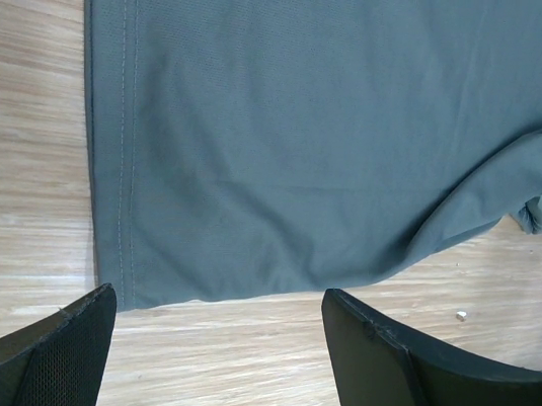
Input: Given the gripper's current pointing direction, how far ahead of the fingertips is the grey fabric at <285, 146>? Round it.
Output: 12 centimetres
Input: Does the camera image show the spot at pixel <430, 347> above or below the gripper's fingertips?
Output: Below
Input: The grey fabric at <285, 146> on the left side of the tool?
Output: No
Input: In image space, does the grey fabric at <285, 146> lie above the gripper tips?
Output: Yes
